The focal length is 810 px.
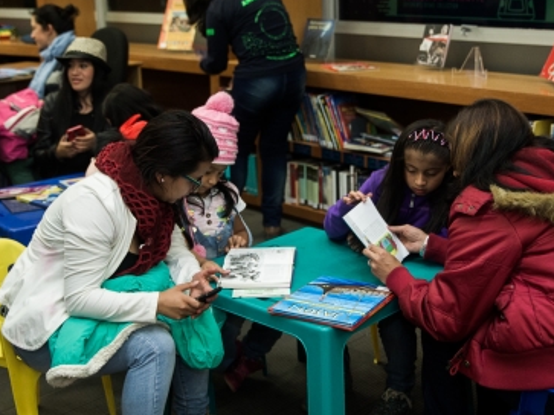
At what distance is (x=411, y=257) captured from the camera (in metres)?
2.37

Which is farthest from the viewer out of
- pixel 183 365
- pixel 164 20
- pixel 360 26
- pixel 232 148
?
pixel 164 20

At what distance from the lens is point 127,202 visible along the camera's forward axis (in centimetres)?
214

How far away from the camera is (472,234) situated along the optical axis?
1.92 metres

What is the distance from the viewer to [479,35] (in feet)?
14.5

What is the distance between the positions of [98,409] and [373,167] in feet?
7.03

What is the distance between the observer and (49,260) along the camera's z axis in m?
2.17

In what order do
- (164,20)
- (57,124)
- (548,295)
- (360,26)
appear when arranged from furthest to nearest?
(164,20) > (360,26) > (57,124) > (548,295)

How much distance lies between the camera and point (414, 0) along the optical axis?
4.71 meters

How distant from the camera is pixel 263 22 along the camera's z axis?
13.7ft

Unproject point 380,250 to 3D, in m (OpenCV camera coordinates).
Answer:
(0.28, 0.12, 2.21)

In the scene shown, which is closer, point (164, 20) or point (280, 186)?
point (280, 186)

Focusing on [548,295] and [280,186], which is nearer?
[548,295]

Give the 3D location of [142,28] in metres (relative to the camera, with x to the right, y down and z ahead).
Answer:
(-1.10, -1.47, 6.76)

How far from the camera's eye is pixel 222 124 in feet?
9.04

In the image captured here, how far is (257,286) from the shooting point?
2.17 m

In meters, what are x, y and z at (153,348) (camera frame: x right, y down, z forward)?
(-0.32, 0.36, 2.10)

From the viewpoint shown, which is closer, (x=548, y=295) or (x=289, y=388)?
(x=548, y=295)

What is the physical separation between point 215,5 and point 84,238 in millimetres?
2464

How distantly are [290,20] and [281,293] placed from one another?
278cm

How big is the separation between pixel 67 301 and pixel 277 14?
2490mm

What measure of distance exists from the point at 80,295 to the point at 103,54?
2182mm

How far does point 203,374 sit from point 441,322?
0.72 meters
